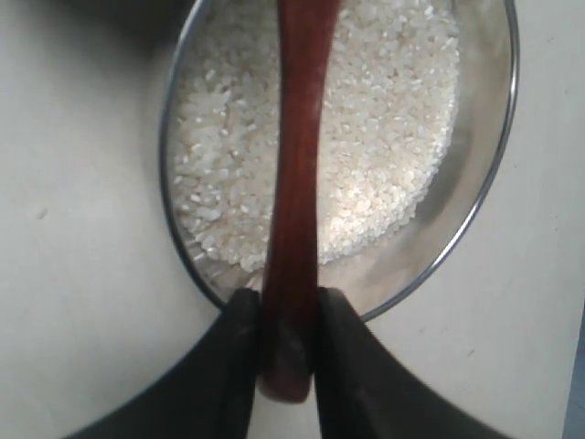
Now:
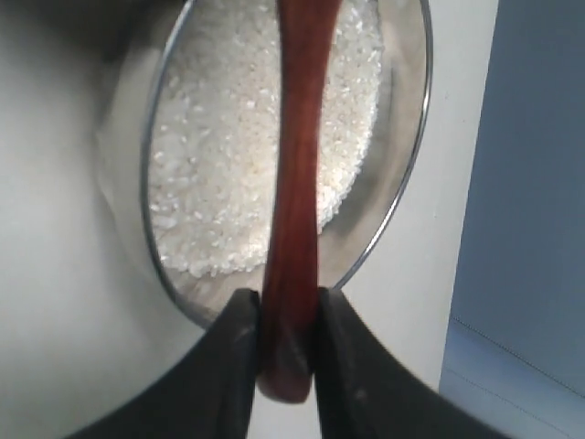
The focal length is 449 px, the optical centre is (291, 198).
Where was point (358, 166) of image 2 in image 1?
[435, 166]
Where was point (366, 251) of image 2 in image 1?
[438, 258]
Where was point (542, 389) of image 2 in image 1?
out of view
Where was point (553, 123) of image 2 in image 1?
out of view
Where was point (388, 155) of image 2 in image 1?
[469, 153]
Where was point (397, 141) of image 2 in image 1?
[481, 137]
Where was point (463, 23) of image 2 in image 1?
[583, 7]
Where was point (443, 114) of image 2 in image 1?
[562, 112]
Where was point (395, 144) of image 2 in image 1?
[478, 141]
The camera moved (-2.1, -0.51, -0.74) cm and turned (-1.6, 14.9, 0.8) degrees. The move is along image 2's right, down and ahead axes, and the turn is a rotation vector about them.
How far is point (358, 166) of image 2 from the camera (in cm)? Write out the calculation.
In image 1: (435, 166)
Lens distortion: small
Corrected for the turn = (435, 166) rotated by (1.6, -14.9, -0.8) degrees = (313, 154)
Parallax in x = 313 - 358 = -45 px
Pixels from centre = 313 - 291 = 22 px
Depth = (focal length * move right - pixels from centre * move ahead) / parallax = (449 * (-2.1) - 22 * (-0.74)) / (-45) = (-942.9 - (-16.28)) / (-45) = -926.62 / (-45) = 20.6 cm
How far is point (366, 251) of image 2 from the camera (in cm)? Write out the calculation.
In image 1: (438, 258)
Lens distortion: small
Corrected for the turn = (438, 258) rotated by (1.6, -14.9, -0.8) degrees = (317, 241)
Parallax in x = 317 - 366 = -49 px
Pixels from centre = 317 - 291 = 26 px
Depth = (focal length * move right - pixels from centre * move ahead) / parallax = (449 * (-2.1) - 26 * (-0.74)) / (-49) = (-942.9 - (-19.24)) / (-49) = -923.66 / (-49) = 18.9 cm
